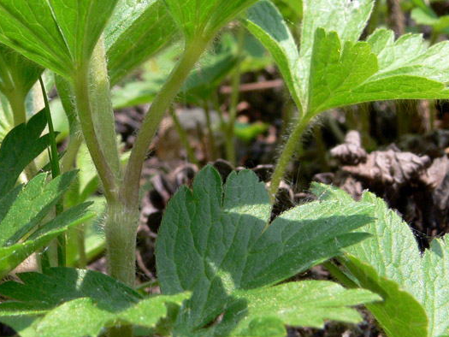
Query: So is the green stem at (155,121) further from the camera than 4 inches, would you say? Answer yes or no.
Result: Yes.
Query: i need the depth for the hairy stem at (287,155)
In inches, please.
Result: 10.0 inches or so.
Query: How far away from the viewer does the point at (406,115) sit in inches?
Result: The point at (406,115) sits about 13.5 inches away.
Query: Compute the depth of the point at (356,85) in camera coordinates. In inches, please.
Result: It's 9.2 inches away.
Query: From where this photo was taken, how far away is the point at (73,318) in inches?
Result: 7.7 inches from the camera.
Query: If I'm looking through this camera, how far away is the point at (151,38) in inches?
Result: About 9.5 inches from the camera.
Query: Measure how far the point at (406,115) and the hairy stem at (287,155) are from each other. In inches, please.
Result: Best guess: 4.1 inches.
